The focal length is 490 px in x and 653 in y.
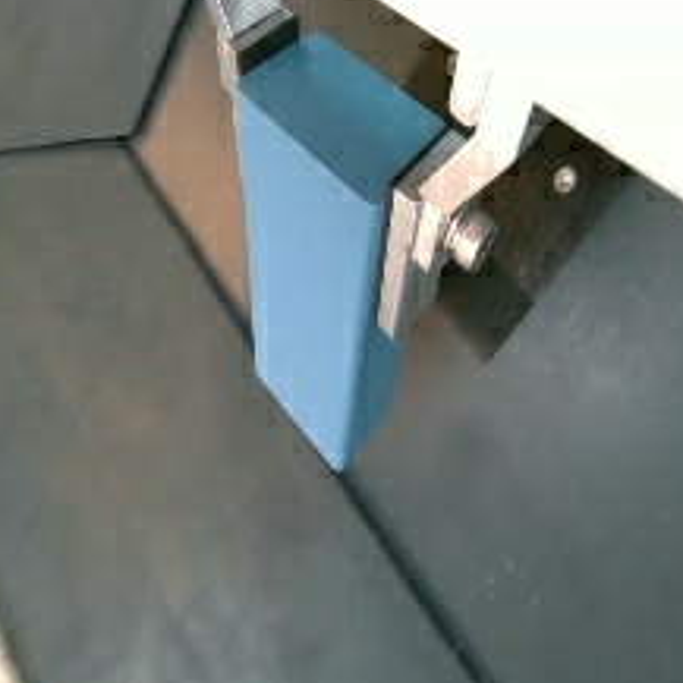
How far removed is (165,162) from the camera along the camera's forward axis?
0.39 m

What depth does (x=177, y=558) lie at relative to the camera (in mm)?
307

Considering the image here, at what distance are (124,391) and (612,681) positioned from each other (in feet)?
1.07

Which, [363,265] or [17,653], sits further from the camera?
[17,653]

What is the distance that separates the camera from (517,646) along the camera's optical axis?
0.994ft

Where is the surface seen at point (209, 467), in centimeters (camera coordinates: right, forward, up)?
(-8.9, 32.6, -6.3)

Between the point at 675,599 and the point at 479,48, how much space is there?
0.903 ft

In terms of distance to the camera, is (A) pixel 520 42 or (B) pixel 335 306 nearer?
(A) pixel 520 42

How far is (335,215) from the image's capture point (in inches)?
4.87

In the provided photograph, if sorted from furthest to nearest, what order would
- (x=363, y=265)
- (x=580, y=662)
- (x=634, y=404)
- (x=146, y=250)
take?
(x=146, y=250), (x=580, y=662), (x=634, y=404), (x=363, y=265)

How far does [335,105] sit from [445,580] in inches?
10.20

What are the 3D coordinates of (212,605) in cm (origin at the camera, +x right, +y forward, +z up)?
(-8.0, 30.1, -12.3)

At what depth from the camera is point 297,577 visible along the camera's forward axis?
0.31m

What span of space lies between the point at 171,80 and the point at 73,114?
83 millimetres

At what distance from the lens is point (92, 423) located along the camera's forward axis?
32.5cm

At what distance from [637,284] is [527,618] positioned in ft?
0.51

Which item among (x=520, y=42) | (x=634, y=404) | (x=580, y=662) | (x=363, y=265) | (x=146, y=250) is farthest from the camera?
(x=146, y=250)

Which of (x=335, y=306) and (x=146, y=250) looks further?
(x=146, y=250)

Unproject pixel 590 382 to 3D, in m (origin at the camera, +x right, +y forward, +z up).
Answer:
(0.133, 0.272, -0.016)

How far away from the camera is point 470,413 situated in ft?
0.99

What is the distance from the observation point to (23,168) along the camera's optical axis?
0.38 m

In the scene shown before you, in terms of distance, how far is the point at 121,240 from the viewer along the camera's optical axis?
371mm

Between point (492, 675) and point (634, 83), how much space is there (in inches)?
12.18
